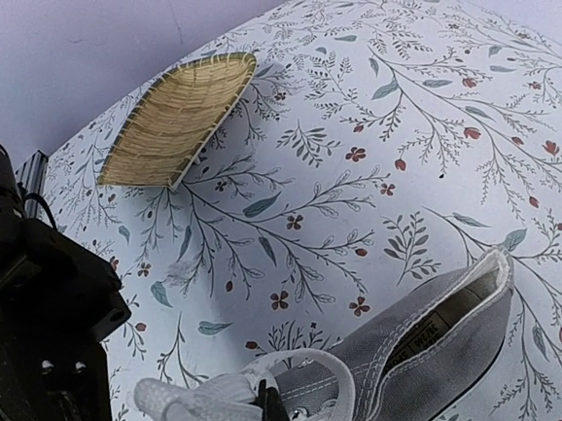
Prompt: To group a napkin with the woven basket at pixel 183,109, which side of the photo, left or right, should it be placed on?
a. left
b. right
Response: a.

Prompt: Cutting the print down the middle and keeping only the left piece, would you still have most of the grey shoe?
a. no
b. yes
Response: a.

